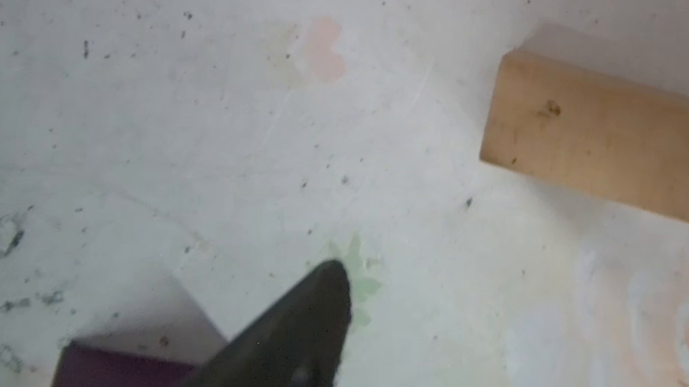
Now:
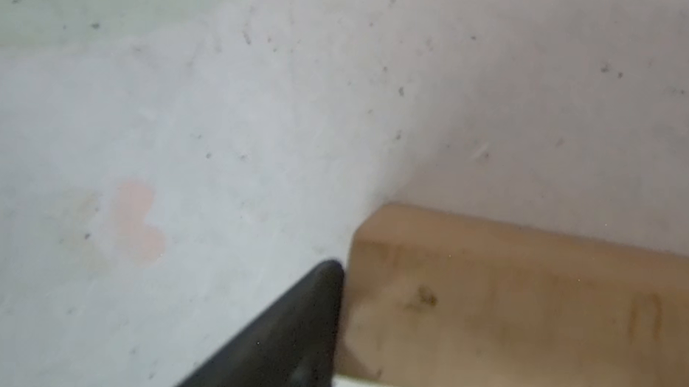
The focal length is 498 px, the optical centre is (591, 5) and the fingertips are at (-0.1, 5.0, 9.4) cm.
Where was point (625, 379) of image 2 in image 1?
out of view
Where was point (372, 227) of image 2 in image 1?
[513, 56]
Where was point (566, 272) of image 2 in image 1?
[659, 100]
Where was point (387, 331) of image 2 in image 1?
[522, 130]
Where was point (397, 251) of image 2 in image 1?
[534, 73]
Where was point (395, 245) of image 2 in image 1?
[532, 68]
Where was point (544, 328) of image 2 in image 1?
[639, 139]
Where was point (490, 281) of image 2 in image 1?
[602, 100]
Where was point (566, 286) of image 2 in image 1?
[659, 110]
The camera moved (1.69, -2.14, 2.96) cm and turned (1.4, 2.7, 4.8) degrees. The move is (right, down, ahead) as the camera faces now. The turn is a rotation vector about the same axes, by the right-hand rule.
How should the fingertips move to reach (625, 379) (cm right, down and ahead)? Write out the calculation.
Match in image 1: out of view, so can't triangulate
Depth by eye ≈ 9.0 cm
Right of the camera ≈ 0.6 cm
Down from the camera ≈ 6.3 cm
Offset = (right, down, depth) - fingertips = (0.6, 6.3, 9.0) - (-0.1, 5.0, 9.4) = (0.7, 1.3, -0.4) cm
Between the fingers? yes
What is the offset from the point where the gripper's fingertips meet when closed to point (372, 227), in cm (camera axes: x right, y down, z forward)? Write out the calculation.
Match in image 1: (513, 56)
Lens distortion: small
With the camera's turn undone = (513, 56) rotated by (-1.4, -2.7, -4.8) degrees = (494, 76)
Disparity in y = 76 - 227 = -151 px
Pixels from centre = 76 - 5 = 71 px
Depth = (focal length * move down - pixels from centre * move ahead) / disparity = (498 * (-2.14) - 71 * 2.96) / (-151) = (-1065.72 - 210.16) / (-151) = -1275.88 / (-151) = 8.4 cm
Right of the camera ≈ -3.7 cm
Down from the camera ≈ 3.5 cm
Offset = (right, down, depth) - fingertips = (-3.7, 3.5, 8.4) - (-0.1, 5.0, 9.4) = (-3.6, -1.5, -1.0) cm
Between the fingers? maybe
